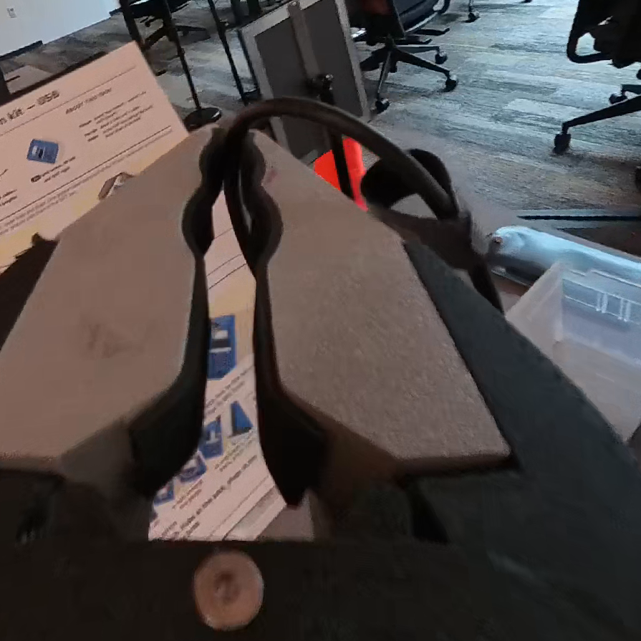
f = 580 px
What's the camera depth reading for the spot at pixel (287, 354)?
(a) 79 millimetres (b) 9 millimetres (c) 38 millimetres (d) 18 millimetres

a

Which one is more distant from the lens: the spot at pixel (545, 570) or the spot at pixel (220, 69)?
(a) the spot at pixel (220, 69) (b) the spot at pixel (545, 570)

a

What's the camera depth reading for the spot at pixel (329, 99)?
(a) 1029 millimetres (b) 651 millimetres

a

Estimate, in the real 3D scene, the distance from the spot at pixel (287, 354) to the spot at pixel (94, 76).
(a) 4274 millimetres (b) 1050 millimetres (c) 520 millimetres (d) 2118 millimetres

c

